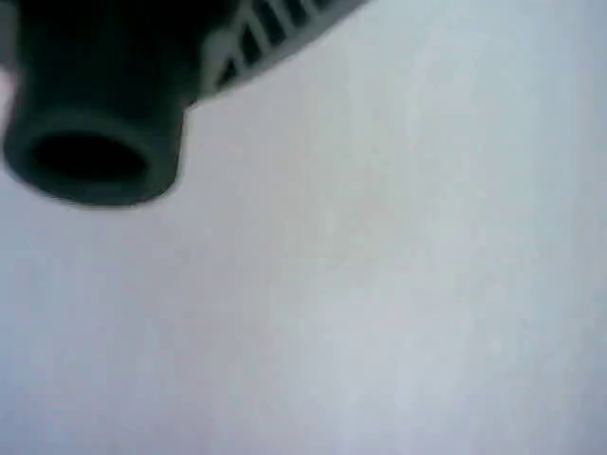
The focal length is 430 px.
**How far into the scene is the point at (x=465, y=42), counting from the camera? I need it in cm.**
The depth is 20.4 centimetres.

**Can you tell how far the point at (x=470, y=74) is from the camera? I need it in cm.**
The depth is 20.3 centimetres.

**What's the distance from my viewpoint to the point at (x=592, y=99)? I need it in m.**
Around 0.186 metres.

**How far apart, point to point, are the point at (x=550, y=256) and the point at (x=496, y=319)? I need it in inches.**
Estimated: 1.4 inches.

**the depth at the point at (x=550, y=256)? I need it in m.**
Approximately 0.189 metres.

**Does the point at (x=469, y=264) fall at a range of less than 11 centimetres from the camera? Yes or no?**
No

